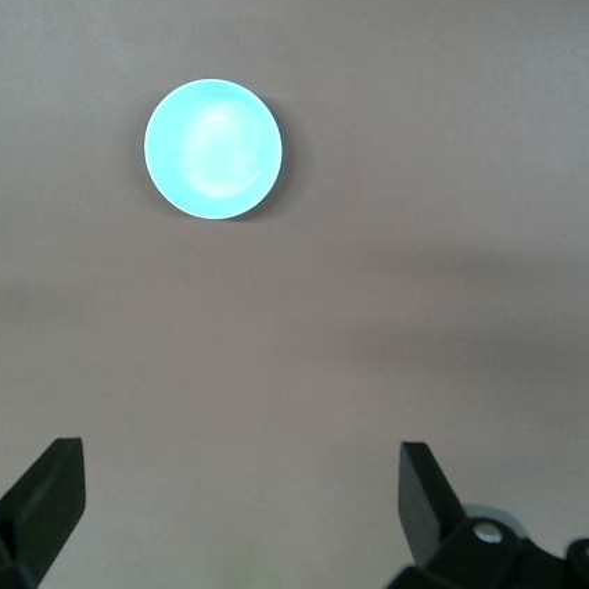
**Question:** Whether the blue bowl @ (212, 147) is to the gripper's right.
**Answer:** no

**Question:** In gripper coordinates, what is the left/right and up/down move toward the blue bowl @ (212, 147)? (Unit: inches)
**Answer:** left 2.0 / up 4.9

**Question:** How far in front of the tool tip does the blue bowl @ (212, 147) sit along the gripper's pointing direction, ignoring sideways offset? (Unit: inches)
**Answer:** 14.1

